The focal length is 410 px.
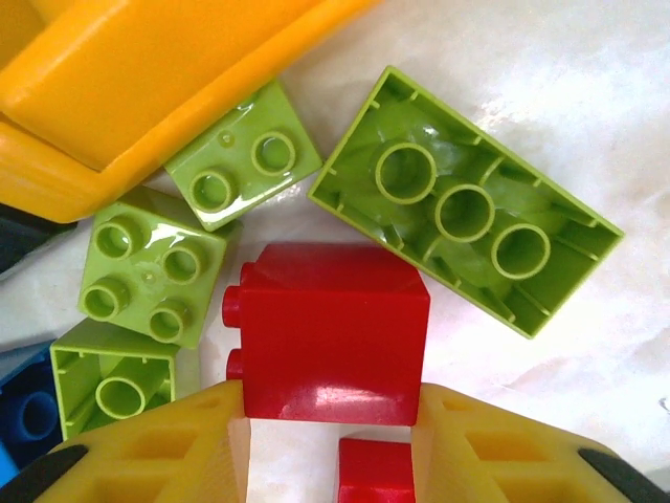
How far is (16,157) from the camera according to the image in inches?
2.65

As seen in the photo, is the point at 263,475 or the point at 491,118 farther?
the point at 263,475

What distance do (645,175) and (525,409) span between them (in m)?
0.077

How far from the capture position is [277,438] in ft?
0.449

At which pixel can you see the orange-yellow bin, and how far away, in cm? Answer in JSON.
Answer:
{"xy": [136, 73], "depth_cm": 6.6}

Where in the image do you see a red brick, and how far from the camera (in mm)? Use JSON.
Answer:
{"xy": [330, 335], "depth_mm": 84}

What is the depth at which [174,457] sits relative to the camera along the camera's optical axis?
72mm

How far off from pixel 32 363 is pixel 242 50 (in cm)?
10.9

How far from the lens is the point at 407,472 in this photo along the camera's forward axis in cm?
12.4

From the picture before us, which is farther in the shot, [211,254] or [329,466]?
[329,466]

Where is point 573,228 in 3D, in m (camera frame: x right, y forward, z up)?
(0.059, 0.099, 0.006)

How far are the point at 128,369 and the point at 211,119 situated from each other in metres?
0.072

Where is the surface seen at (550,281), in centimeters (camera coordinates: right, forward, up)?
(5.3, 9.7, -0.6)

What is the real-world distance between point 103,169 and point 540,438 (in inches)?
3.52

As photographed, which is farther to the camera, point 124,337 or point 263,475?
point 263,475

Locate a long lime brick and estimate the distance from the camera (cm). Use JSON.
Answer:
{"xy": [466, 204], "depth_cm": 10.0}

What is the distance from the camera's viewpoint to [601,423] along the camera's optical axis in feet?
0.432

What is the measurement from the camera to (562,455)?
0.062 metres

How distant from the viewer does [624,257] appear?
0.376ft

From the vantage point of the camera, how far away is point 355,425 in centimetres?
13.5
